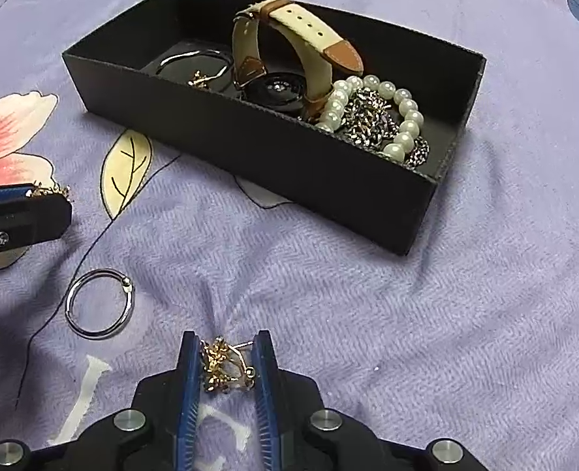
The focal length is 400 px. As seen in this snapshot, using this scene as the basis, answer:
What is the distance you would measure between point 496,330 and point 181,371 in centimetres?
10.6

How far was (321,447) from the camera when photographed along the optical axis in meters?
0.075

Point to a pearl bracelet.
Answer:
(382, 118)

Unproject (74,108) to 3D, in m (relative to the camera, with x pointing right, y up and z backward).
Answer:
(-0.127, 0.078, -0.208)

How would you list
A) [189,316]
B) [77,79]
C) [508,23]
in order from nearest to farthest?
[189,316] < [77,79] < [508,23]

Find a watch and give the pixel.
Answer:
(290, 46)

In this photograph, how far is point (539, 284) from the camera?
0.135 m

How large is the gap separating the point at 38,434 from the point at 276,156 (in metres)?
0.137

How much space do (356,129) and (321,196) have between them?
0.050 metres

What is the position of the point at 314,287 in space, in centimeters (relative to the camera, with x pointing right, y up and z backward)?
(0.9, -1.8, -14.1)

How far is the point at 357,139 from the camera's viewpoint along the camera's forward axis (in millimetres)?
179

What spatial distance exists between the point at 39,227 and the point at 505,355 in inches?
6.87

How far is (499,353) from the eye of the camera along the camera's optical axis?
0.401 feet

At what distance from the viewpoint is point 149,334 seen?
133mm

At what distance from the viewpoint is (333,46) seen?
14.8 cm

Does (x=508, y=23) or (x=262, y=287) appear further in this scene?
(x=508, y=23)

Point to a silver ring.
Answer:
(98, 303)

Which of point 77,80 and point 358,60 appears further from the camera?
point 77,80

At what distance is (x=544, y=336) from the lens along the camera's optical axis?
12.4 centimetres

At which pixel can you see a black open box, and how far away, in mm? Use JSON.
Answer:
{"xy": [264, 144], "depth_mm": 149}

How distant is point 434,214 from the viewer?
158mm
